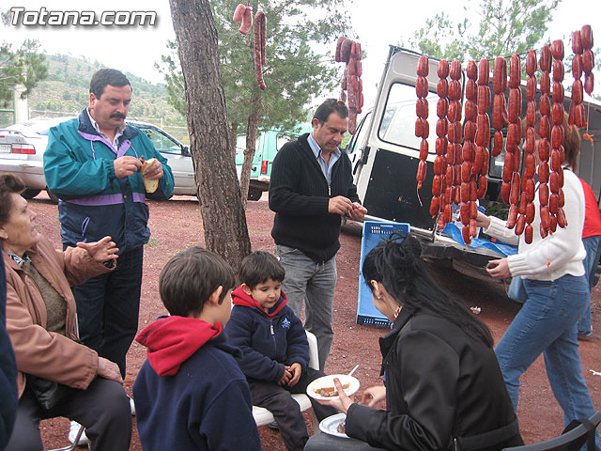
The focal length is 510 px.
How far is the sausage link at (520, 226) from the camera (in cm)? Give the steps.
Opposite edges: (522, 215), (516, 235)
Physical span ~ 12.6 cm
Span in the image = sqrt((522 - 516)**2 + (235 - 215)**2) = 21 px
Depth = focal length * physical span / span in the image = 510 * 12.6 / 21 = 306.0 cm
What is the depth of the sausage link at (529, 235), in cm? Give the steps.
Opposite edges: (528, 224), (528, 244)
Physical span ~ 11.7 cm
Span in the image = 244 - 224 = 20 px
Depth = focal length * physical span / span in the image = 510 * 11.7 / 20 = 298.4 cm
